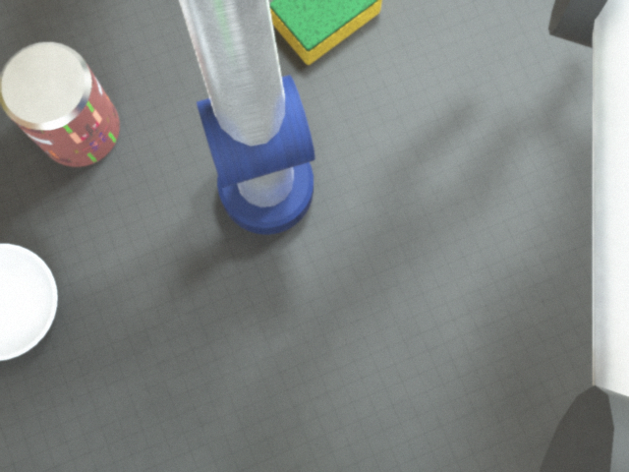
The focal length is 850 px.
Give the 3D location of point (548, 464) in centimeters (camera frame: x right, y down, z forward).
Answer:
(8.8, 8.5, 31.7)

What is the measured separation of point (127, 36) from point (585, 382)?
51.9 cm

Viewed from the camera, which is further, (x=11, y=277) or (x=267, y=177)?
(x=11, y=277)

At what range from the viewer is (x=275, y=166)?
595 millimetres

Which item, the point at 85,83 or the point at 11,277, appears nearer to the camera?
the point at 85,83

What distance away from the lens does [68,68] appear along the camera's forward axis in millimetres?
670

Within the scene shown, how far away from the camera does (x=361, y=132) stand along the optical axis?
77.6 centimetres

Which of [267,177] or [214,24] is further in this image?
[267,177]

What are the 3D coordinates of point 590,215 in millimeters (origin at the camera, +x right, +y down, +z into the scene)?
(248, -18, 761)

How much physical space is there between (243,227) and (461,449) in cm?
26.8

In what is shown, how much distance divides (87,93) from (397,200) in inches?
11.12

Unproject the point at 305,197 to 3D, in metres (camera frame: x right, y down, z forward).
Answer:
(-0.008, -0.033, 0.727)

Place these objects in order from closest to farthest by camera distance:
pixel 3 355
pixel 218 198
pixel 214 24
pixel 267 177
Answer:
pixel 214 24, pixel 267 177, pixel 3 355, pixel 218 198

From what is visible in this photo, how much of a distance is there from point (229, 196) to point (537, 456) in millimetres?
343

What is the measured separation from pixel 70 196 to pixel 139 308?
0.12m

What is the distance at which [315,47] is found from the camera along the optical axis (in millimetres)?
762

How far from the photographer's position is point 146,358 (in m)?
0.73

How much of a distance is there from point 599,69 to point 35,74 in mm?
443

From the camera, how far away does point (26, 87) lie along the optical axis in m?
0.67

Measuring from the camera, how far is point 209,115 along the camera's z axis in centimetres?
57.7

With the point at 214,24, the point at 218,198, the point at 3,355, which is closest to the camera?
the point at 214,24

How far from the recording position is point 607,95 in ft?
1.29

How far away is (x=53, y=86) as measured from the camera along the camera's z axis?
0.67 metres
